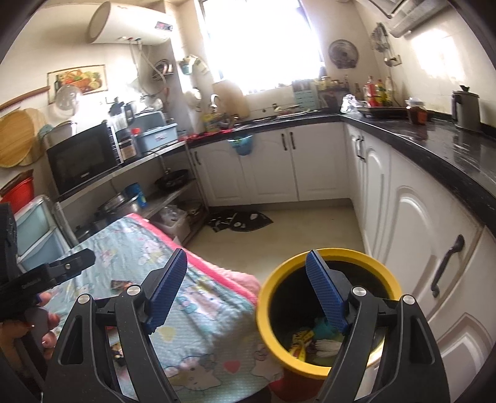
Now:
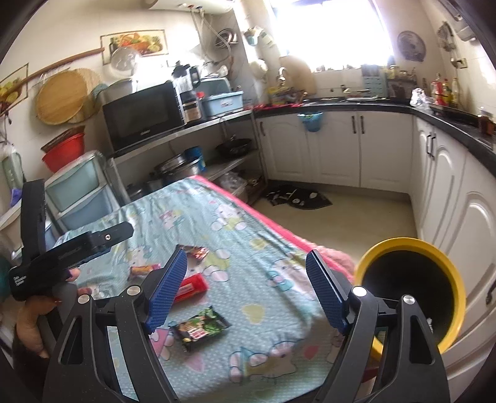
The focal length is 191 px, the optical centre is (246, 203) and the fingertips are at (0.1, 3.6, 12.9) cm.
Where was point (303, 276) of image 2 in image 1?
[205, 299]
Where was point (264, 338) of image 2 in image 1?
[175, 354]
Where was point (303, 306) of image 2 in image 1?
[203, 325]
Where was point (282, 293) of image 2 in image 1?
[188, 315]
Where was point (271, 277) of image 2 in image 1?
[180, 302]
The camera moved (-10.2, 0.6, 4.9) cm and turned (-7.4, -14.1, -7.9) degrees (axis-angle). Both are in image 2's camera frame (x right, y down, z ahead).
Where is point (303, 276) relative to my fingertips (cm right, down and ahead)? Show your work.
In image 1: (205, 299)
Lens distortion: too large to triangulate
Estimated depth ≈ 27.5 cm
Right of the camera ≈ 8.9 cm
Down from the camera ≈ 11.4 cm
From the fingertips = (right, down, depth) − fingertips = (8.9, 11.4, 27.5) − (0.1, 3.6, 12.9) = (8.8, 7.8, 14.6) cm
Would the fingertips close on that exact spot? no
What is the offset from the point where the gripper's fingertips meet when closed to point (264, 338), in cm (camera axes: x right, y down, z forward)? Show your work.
In image 1: (175, 354)
Lens distortion: too large to triangulate
Estimated depth ≈ 20.2 cm
Right of the camera ≈ 2.3 cm
Down from the camera ≈ 17.5 cm
From the fingertips = (right, down, depth) − fingertips = (2.3, 17.5, 20.2) − (0.1, 3.6, 12.9) = (2.2, 13.9, 7.3) cm
Would the fingertips close on that exact spot? no
